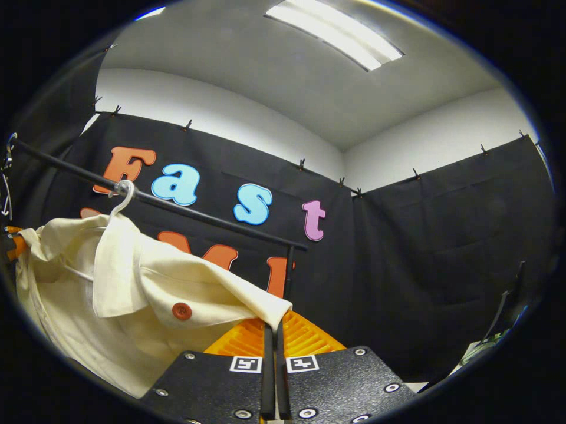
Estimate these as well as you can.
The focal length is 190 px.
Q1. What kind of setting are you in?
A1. An indoor room with black-draped walls

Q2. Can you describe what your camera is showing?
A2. A cream garment with a reddish-brown button hangs from a black rail in front of black curtains with colorful letters on them, with gripper parts visible at the bottom.

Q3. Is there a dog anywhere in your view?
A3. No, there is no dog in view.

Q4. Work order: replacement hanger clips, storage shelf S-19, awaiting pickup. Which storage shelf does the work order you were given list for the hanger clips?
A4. The work order lists shelf S-19.

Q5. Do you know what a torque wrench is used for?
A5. A torque wrench is used to tighten a bolt or nut to a specific torque.

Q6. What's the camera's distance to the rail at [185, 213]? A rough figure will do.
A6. 326 millimeters

